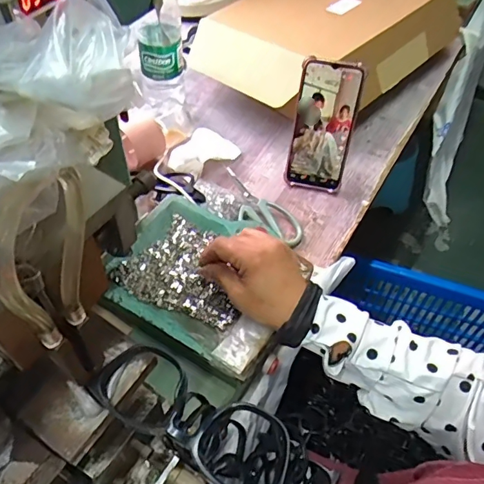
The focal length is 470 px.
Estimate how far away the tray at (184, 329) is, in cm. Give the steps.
Edges: (107, 291), (255, 365)
True span across the view ~ 17.2 cm
Span in the image = sqrt((255 - 107)**2 + (365 - 291)**2) = 165 px
Distance from the camera = focal length * true span / span in the image = 470 * 17.2 / 165 = 49.0 cm
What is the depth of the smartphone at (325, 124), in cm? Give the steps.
Edges: (335, 62), (314, 189)
True span across the view ~ 17.0 cm
Span in the image = sqrt((335 - 314)**2 + (189 - 62)**2) = 129 px
Distance from the camera = focal length * true span / span in the image = 470 * 17.0 / 129 = 61.9 cm
